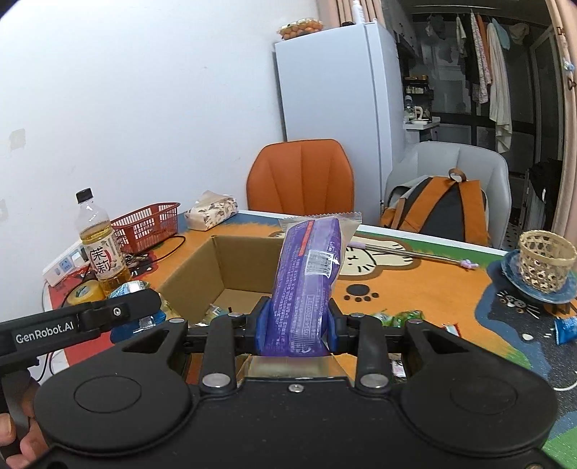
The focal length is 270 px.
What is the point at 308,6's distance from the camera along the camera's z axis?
4.247 ft

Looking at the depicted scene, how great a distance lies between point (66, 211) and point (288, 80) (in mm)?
1116

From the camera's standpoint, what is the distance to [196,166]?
0.97 m

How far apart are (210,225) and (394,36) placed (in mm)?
1832

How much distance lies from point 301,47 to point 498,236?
1147mm

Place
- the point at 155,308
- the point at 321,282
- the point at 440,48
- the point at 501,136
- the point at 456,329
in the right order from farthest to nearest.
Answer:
the point at 440,48, the point at 501,136, the point at 456,329, the point at 155,308, the point at 321,282

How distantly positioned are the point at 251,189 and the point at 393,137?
69.4 cm

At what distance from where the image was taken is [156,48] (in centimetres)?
69.2

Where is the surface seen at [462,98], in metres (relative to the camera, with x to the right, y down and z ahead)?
(1.964, -1.649, 2.413)

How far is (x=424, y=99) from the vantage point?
99.39 inches

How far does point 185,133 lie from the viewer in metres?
0.90

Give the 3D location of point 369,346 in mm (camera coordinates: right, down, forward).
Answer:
(22, 32, 74)

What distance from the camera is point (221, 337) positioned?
7.8 cm

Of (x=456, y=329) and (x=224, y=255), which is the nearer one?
(x=456, y=329)

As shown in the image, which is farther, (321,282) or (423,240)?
(423,240)

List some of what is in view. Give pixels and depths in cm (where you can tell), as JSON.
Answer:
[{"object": "blue packet", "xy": [570, 328]}, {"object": "purple pack", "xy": [307, 285], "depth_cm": 12.7}]

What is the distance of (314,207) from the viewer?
1.22 m

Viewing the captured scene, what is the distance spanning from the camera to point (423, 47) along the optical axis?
247.8cm
